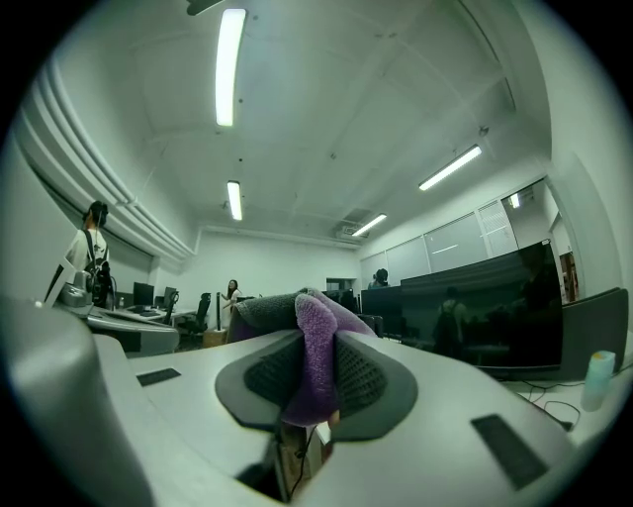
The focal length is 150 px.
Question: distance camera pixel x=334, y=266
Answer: ~5.23 m

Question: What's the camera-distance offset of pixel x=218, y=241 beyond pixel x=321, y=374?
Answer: ~3.75 m

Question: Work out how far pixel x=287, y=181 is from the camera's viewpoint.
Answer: ~3.11 m

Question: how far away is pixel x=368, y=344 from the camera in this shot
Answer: ~0.08 m

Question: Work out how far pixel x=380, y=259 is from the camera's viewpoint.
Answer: ~4.61 m

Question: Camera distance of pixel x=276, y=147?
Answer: ~2.27 m

